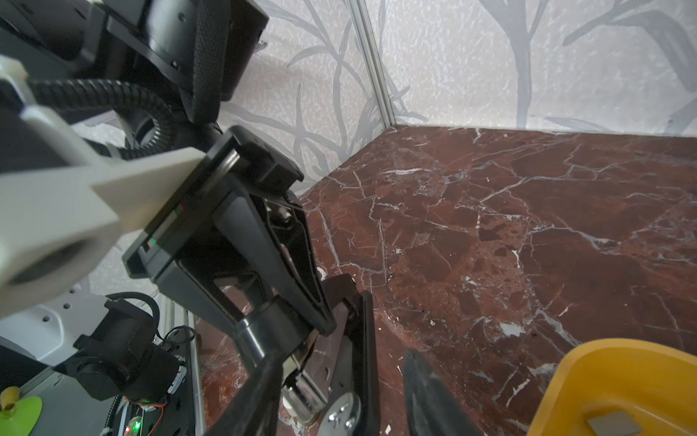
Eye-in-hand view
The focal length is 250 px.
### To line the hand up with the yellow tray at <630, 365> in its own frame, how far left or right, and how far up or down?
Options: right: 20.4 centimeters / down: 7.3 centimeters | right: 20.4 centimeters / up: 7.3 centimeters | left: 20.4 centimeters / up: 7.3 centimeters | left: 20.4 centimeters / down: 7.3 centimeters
right: 20.4 centimeters / down: 7.3 centimeters

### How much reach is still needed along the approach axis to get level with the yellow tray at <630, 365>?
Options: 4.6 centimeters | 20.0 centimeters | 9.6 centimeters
4.6 centimeters

